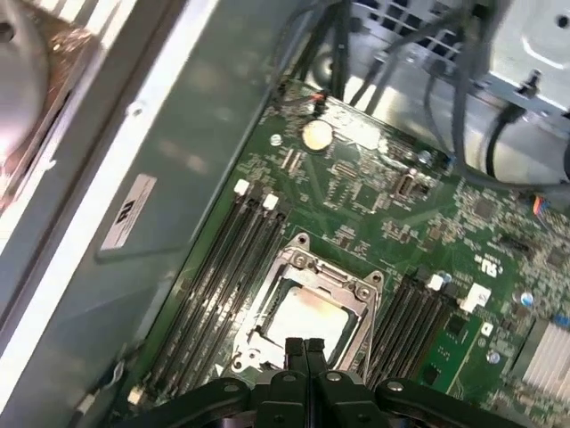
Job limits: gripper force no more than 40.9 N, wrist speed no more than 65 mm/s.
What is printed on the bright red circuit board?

The circuit board is green, not red, and it has small white markings printed on it.

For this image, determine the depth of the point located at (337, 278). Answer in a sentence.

The point located at (337, 278) has a depth from the camera of 0.229 metres.

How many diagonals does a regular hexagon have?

A regular hexagon has nine diagonals.

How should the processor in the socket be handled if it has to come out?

Release its retention frame first, then lift the processor straight up by its edges without touching the contacts or socket pins.

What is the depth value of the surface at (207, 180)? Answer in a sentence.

The estimated depth of the surface at (207, 180) from the camera is 0.201 metres.

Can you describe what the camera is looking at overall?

The camera looks down into an open metal computer chassis holding a green circuit board. A processor socket with a shiny metal frame sits between banks of dark memory slots, and dark cables run across the top. A black gripper reaches in from the bottom edge.

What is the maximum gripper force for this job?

40.9 N

